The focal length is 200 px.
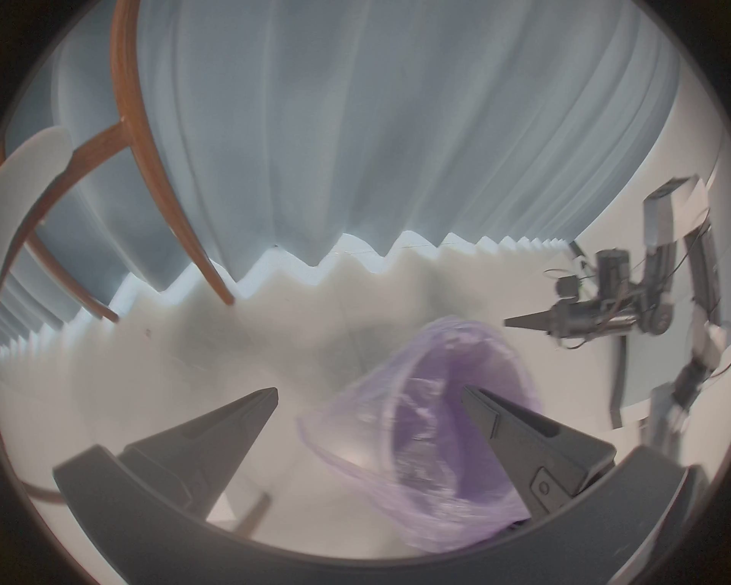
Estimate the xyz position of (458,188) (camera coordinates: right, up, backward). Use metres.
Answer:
(0.267, 0.299, -0.493)

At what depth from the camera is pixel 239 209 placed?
0.299m

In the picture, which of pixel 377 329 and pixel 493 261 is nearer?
pixel 377 329

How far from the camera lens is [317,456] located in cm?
29.7

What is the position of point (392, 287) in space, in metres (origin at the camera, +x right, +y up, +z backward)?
(0.076, 0.017, -0.544)

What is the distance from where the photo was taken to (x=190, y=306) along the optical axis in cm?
36.7

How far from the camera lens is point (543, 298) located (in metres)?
0.743

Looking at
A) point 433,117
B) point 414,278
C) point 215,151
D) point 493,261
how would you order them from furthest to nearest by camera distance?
point 493,261
point 414,278
point 433,117
point 215,151

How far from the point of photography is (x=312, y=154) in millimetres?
279

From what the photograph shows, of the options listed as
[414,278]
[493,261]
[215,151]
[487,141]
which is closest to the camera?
[215,151]

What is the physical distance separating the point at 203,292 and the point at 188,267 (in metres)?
0.102

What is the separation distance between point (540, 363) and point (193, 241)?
1004mm

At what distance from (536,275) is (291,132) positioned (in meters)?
1.170

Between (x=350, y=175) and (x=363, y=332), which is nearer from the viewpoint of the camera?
(x=350, y=175)

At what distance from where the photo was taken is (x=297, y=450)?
29.4 cm

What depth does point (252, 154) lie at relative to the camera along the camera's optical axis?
0.824 ft

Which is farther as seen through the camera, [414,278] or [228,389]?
[414,278]

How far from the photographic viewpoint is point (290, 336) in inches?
15.86

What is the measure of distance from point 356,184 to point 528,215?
74.4cm

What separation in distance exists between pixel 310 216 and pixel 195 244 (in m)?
0.208

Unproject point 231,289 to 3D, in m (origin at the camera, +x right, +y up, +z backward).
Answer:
(-0.319, 0.010, -0.417)

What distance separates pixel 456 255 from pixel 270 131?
70.0 cm

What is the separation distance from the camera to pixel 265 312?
16.33 inches
